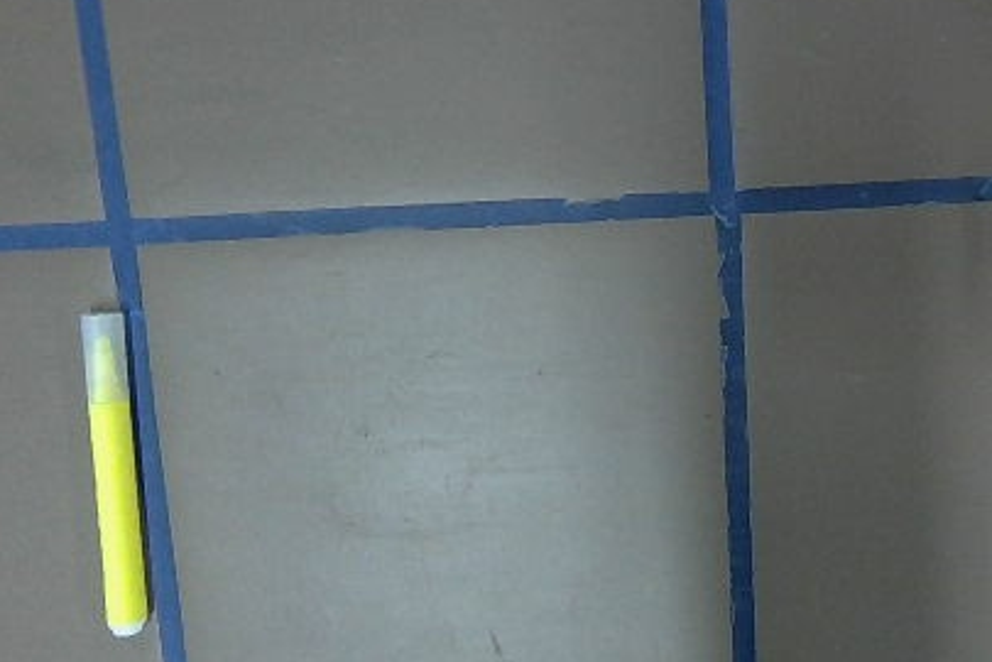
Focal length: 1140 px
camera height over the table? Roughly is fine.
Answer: 46 centimeters
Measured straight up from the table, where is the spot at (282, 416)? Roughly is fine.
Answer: 0 centimeters
